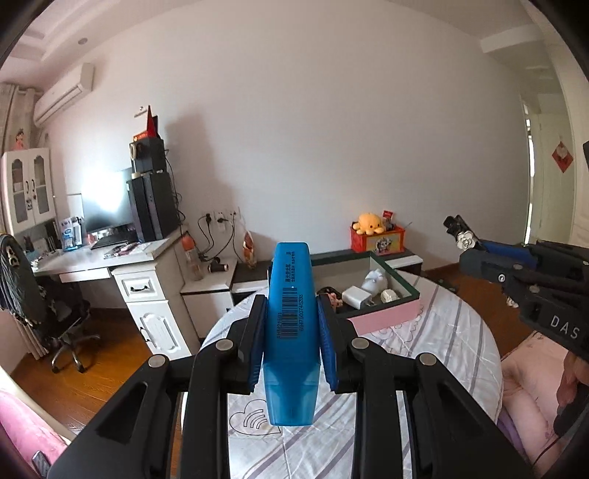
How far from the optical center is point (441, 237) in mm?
1633

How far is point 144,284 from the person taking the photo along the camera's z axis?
3.070 feet

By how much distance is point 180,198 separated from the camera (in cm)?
135.3

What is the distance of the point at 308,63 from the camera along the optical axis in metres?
1.170

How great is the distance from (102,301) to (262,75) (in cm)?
229.8

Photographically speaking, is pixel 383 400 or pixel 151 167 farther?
pixel 151 167

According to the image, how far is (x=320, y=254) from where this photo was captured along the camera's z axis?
5.039 ft

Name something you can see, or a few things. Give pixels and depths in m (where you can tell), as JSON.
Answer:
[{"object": "bed", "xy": [23, 420]}, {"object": "pink-sided box", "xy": [390, 316], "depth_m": 0.367}, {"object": "round table", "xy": [459, 332], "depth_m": 0.304}, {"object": "blue marker", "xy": [291, 332], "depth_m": 0.099}]

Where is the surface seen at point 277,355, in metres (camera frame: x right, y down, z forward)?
(-0.005, 0.049, 0.091)

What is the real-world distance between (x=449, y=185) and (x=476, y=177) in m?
0.426

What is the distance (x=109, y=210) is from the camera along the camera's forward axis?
1.169m

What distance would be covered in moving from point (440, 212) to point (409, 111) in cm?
85.5

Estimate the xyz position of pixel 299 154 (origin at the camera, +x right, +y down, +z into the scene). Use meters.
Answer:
(0.064, -0.553, 1.355)

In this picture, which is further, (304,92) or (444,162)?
(444,162)

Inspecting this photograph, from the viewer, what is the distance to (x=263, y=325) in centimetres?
9.9

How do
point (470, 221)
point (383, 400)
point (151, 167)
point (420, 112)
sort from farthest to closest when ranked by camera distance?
point (470, 221)
point (420, 112)
point (151, 167)
point (383, 400)

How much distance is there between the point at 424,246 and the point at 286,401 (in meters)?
1.910

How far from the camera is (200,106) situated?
3.916ft
